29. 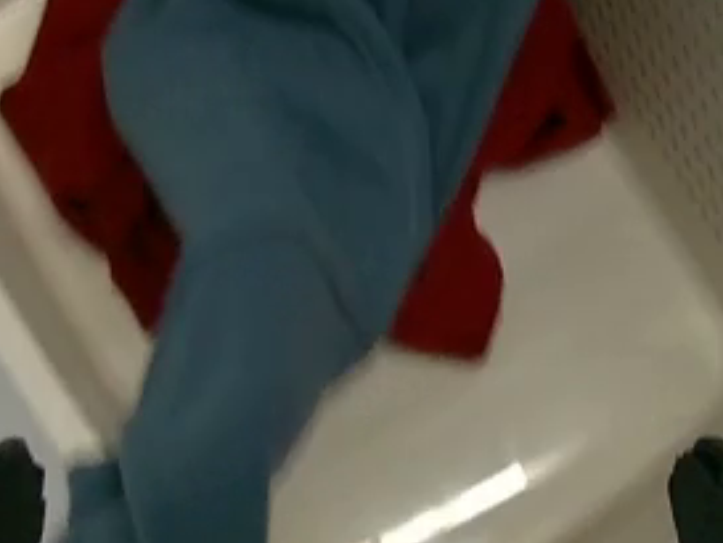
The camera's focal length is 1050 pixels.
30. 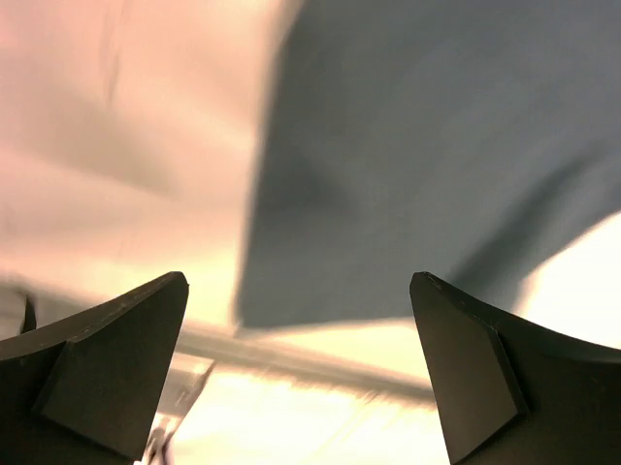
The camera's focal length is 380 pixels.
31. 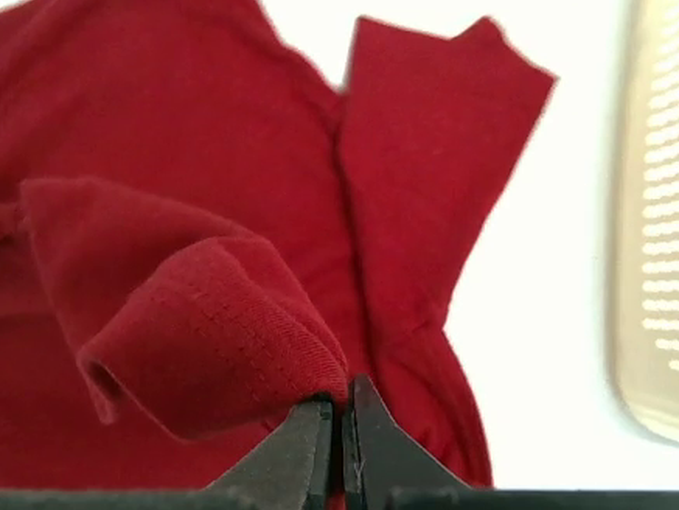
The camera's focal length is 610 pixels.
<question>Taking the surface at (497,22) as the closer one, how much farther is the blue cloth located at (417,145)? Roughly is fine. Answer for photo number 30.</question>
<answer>The blue cloth located at (417,145) is farther by 27 mm.</answer>
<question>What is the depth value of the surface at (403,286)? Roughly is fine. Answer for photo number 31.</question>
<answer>I'd estimate 342 mm.</answer>
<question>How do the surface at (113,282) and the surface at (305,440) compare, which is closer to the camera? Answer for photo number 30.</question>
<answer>The surface at (113,282) is closer.</answer>
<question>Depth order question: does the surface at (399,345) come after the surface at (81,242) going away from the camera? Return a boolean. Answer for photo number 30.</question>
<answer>true</answer>
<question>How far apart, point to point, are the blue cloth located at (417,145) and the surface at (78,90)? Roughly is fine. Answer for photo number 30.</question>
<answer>141 mm</answer>
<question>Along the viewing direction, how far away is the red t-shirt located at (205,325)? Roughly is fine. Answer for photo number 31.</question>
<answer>Depth: 136 mm.</answer>
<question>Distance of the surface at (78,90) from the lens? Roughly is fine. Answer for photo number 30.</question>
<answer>Maybe 140 mm.</answer>
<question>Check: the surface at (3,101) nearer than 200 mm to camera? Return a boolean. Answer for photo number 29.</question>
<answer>false</answer>
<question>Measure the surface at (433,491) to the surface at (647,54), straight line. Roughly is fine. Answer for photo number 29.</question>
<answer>Estimated: 203 mm.</answer>
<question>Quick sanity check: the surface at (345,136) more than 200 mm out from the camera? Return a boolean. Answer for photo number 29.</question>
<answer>true</answer>
